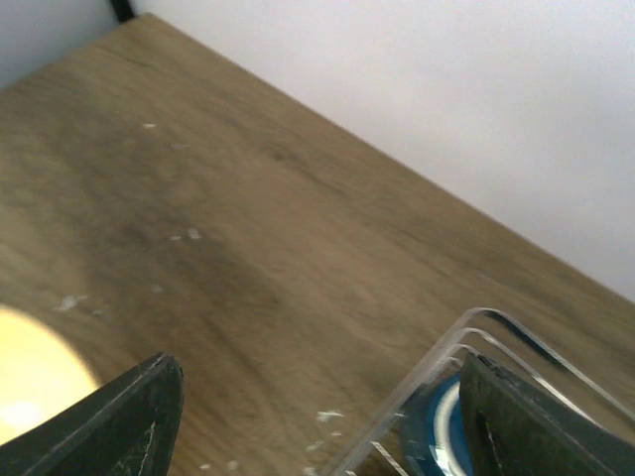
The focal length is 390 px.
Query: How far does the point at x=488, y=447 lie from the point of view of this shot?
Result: 81 millimetres or so.
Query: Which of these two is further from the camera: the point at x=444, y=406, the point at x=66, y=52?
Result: I'd go with the point at x=66, y=52.
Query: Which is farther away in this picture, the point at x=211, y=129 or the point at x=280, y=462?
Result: The point at x=211, y=129.
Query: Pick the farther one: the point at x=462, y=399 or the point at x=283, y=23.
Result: I'd go with the point at x=283, y=23.
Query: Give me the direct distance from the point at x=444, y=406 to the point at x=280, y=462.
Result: Estimated: 158 millimetres.
